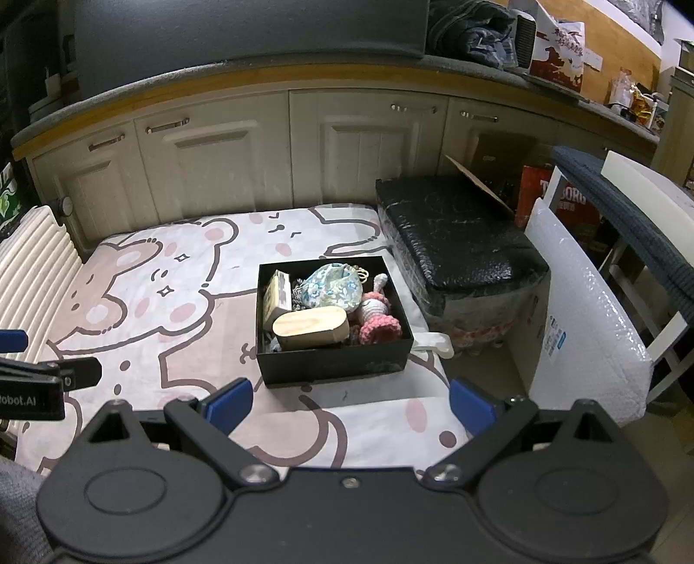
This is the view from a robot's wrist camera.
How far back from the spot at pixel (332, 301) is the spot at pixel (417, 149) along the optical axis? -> approx. 9.7 inches
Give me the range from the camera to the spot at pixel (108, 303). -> approx. 20.1 inches
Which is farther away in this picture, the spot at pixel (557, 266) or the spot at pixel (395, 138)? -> the spot at pixel (395, 138)
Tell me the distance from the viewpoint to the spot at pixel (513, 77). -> approx. 21.4 inches
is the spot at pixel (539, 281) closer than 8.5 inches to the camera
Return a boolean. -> false
